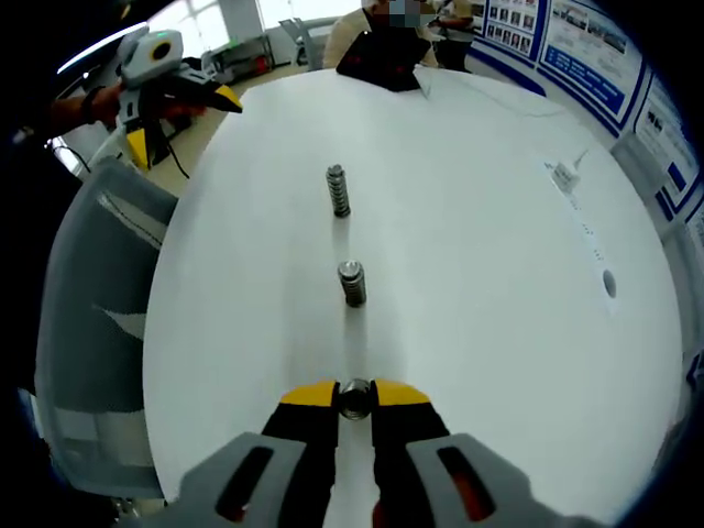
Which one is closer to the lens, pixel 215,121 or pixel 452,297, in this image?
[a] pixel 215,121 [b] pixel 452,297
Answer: b
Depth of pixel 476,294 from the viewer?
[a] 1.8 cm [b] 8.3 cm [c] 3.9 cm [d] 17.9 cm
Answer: d
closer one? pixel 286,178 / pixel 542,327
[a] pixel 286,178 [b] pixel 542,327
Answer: b
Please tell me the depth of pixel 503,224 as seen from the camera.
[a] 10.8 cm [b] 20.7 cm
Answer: b
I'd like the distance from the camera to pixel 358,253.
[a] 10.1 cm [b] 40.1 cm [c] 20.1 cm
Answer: c
